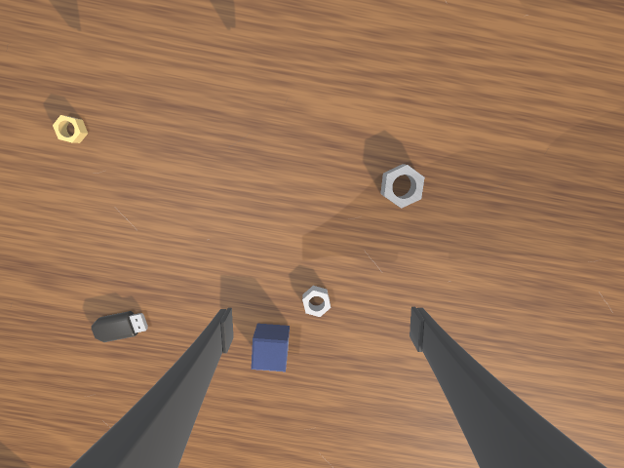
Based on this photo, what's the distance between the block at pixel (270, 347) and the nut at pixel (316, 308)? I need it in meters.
0.044 meters
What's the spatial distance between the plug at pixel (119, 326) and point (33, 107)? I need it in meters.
0.164 meters
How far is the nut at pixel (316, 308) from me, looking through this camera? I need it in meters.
0.266 meters
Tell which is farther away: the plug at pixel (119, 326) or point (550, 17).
the plug at pixel (119, 326)
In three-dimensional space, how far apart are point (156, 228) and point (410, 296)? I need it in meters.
0.199 meters
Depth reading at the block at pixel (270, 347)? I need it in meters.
0.251 meters
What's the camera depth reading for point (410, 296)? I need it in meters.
0.270 meters
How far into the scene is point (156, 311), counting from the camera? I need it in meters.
0.272 meters
